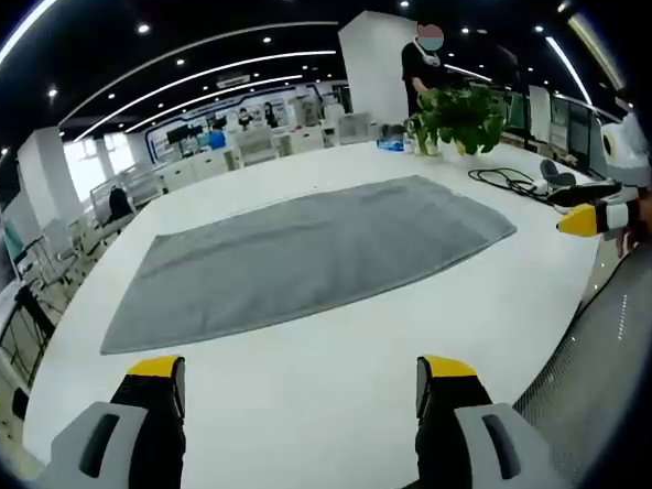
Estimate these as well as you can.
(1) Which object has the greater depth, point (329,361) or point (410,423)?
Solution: point (329,361)
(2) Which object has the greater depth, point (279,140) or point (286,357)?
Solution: point (279,140)
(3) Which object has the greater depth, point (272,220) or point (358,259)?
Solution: point (272,220)
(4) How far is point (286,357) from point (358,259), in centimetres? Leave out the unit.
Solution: 16.9
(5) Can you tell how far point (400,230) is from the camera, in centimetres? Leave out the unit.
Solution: 37.5
